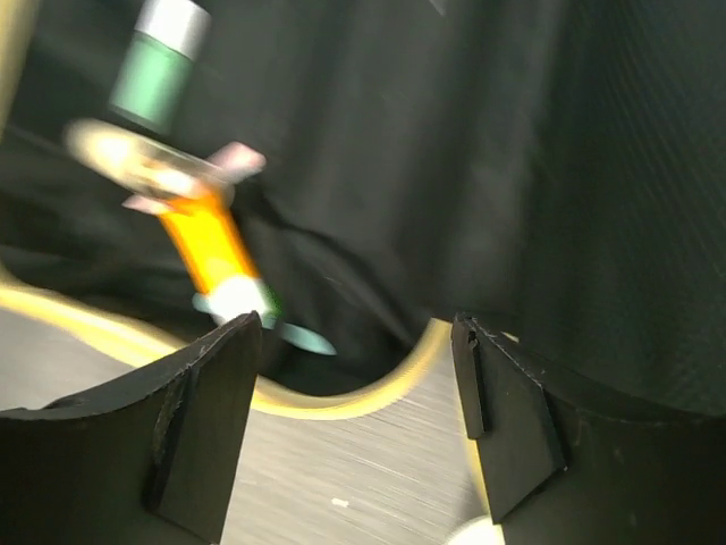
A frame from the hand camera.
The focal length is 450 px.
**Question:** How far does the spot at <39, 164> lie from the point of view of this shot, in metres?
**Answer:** 0.371 metres.

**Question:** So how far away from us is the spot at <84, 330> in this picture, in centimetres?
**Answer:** 27.8 centimetres.

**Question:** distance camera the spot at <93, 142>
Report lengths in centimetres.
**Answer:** 37.0 centimetres.

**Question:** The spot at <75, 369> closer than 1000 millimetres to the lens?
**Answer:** Yes.

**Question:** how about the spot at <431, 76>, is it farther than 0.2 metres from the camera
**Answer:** Yes.

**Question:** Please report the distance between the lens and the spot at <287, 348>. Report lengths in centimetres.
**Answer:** 28.9 centimetres.

